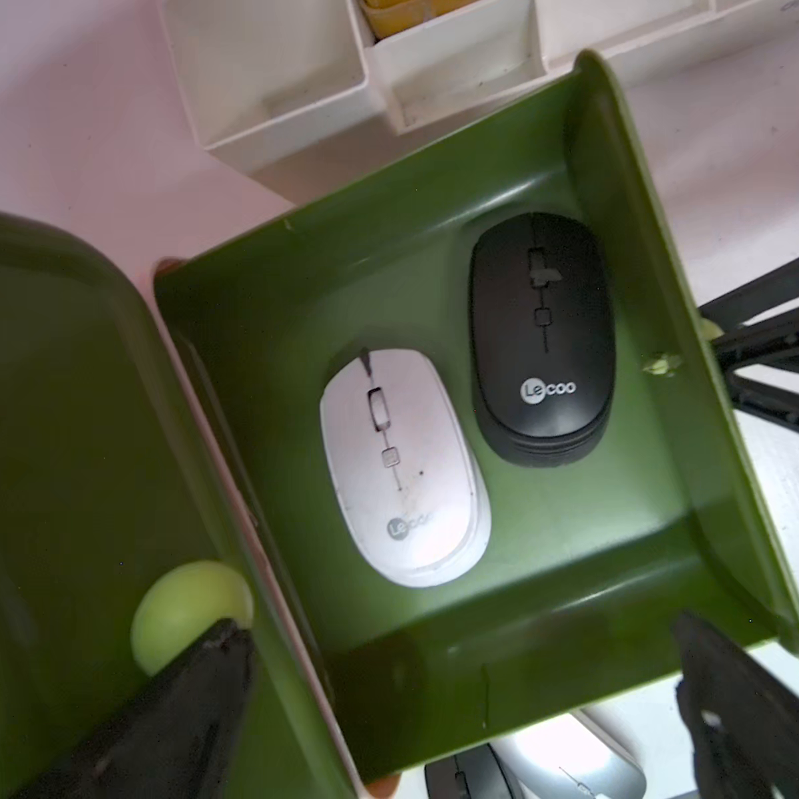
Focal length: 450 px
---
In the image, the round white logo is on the right.
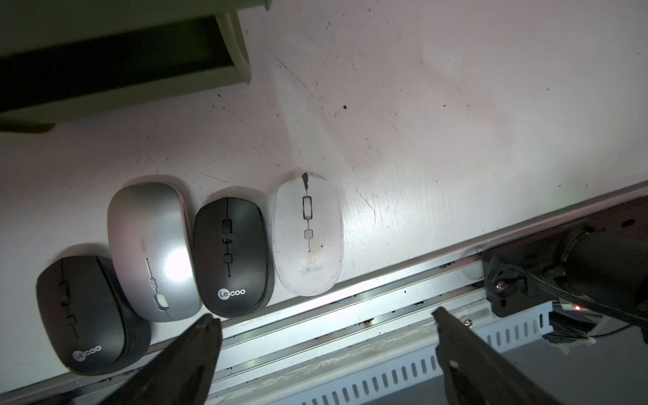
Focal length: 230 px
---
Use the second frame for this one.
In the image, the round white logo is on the left.
